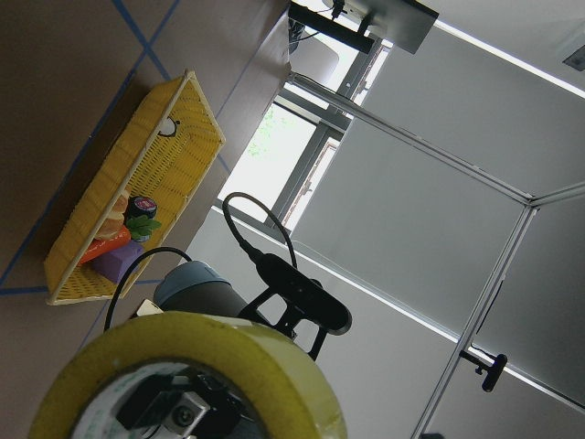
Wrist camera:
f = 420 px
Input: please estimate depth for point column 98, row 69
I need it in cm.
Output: Around 52.9 cm.
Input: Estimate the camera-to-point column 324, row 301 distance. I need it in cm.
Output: About 31.7 cm.
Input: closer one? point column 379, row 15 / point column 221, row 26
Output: Closer: point column 221, row 26
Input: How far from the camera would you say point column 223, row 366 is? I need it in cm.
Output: Approximately 16.1 cm.
